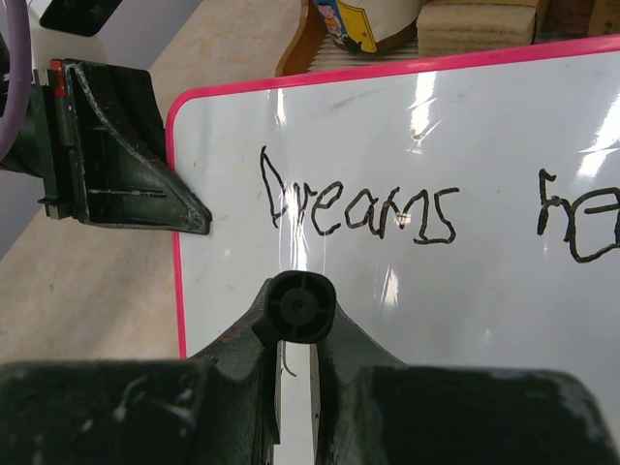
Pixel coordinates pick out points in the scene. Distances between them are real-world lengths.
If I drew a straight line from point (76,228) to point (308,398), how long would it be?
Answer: 17.7 inches
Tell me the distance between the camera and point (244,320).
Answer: 4.1 inches
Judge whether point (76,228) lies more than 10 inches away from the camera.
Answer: yes
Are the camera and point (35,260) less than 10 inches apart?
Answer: no
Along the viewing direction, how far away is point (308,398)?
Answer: 8.9 inches
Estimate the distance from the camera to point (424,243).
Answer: 7.2 inches
